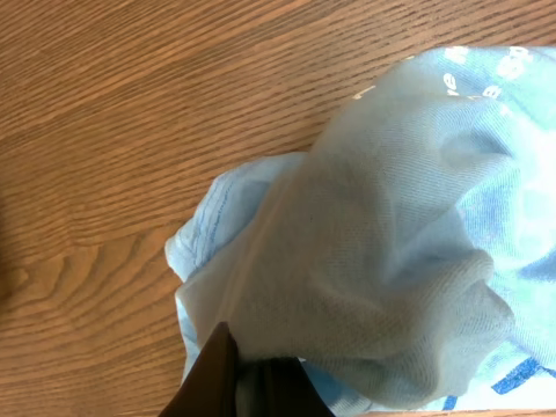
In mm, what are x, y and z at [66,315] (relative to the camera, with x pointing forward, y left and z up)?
(257, 151, -76)

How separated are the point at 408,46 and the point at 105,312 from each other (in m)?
0.245

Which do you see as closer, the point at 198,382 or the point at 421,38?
the point at 198,382

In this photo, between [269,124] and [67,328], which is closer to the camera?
[269,124]

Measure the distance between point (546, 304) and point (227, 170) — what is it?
0.533 ft

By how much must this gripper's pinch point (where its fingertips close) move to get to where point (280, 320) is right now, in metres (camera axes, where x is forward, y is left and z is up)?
(-0.009, -0.008, 0.009)

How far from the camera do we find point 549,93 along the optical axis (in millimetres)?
154

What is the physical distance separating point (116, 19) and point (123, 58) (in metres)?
0.023

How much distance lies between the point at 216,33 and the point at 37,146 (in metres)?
0.143

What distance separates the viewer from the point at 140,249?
238 millimetres

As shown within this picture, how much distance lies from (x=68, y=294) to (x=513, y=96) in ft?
0.923

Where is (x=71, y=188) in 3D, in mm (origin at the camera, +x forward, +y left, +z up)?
(242, 138, 13)

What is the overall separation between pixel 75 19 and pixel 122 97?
0.057 m

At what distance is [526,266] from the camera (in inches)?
6.42

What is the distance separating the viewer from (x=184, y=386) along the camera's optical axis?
0.062m

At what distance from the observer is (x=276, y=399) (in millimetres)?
61

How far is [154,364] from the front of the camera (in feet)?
0.817

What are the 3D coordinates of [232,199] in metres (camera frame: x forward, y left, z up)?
(0.199, 0.025, 0.005)

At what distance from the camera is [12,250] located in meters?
0.258

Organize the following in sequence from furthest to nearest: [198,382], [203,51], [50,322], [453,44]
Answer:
[50,322] > [203,51] > [453,44] > [198,382]

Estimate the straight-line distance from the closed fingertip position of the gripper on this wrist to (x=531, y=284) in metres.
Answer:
0.133

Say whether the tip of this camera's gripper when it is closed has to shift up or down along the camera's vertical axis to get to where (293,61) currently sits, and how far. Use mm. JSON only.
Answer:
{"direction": "up", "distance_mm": 113}

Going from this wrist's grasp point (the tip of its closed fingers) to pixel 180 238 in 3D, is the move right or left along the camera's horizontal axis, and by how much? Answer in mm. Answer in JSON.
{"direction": "left", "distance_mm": 50}

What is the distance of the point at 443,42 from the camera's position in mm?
190

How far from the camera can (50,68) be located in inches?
9.14

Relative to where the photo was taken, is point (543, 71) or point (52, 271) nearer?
point (543, 71)

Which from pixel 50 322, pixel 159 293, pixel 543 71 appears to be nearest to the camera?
pixel 543 71
